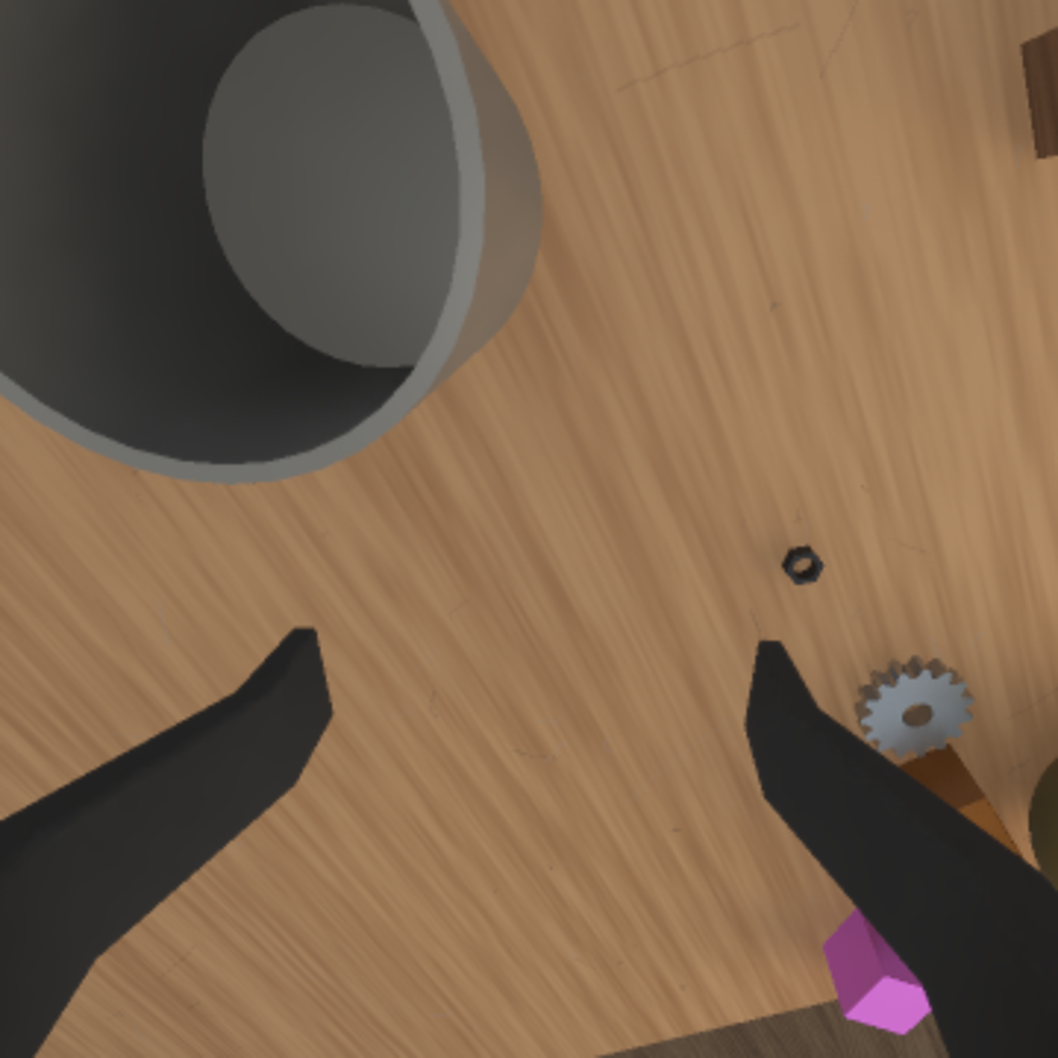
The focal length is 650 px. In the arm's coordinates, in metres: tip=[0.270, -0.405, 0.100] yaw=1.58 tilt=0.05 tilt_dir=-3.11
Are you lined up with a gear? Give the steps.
Gear: at (918, 721)
Going straight down, the gripper lands at: (561, 525)
Offset right in the image ≈ 0.113 m
Offset up in the image ≈ -0.063 m
Image right, in the arm's axes = (cos(yaw), sin(yaw)) = (cos(1.58), sin(1.58)) = (-0.009, 1.000)
Image up, in the arm's axes = (-sin(yaw), cos(yaw)) = (-1.000, -0.009)
Move = offset right × image right + offset up × image up = 0.113 × (-0.009, 1.000) + (-0.063) × (-1.000, -0.009) = (0.062, 0.114) m
Goal = tip + move = (0.270, -0.405) + (0.062, 0.114) = (0.332, -0.291) m
Length of the move = √(0.062² + 0.114²) = 0.130 m
Lined up (within 0.02 m)? 0.130 ≥ 0.02, so no
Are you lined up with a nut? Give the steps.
Nut: at (803, 574)
Going straight down, the gripper lands at: (561, 525)
Offset right in the image ≈ 0.071 m
Offset up in the image ≈ -0.013 m
Image right, in the arm's axes = (cos(yaw), sin(yaw)) = (cos(1.58), sin(1.58)) = (-0.009, 1.000)
Image up, in the arm's axes = (-sin(yaw), cos(yaw)) = (-1.000, -0.009)
Move = offset right × image right + offset up × image up = 0.071 × (-0.009, 1.000) + (-0.013) × (-1.000, -0.009) = (0.012, 0.071) m
Goal = tip + move = (0.270, -0.405) + (0.012, 0.071) = (0.282, -0.334) m
Length of the move = √(0.012² + 0.071²) = 0.072 m
Lined up (within 0.02 m)? 0.072 ≥ 0.02, so no
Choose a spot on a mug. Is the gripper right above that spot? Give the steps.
Mug: at (186, 210)
Going straight down, the gripper lands at: (561, 525)
Offset right in the image ≈ -0.081 m
Offset up in the image ≈ 0.079 m
Image right, in the arm's axes = (cos(yaw), sin(yaw)) = (cos(1.58), sin(1.58)) = (-0.009, 1.000)
Image up, in the arm's axes = (-sin(yaw), cos(yaw)) = (-1.000, -0.009)
Move = offset right × image right + offset up × image up = -0.081 × (-0.009, 1.000) + 0.079 × (-1.000, -0.009) = (-0.078, -0.082) m
Goal = tip + move = (0.270, -0.405) + (-0.078, -0.082) = (0.192, -0.487) m
Length of the move = √((-0.078)² + (-0.082)²) = 0.113 m
Lined up (within 0.02 m)? 0.113 ≥ 0.02, so no
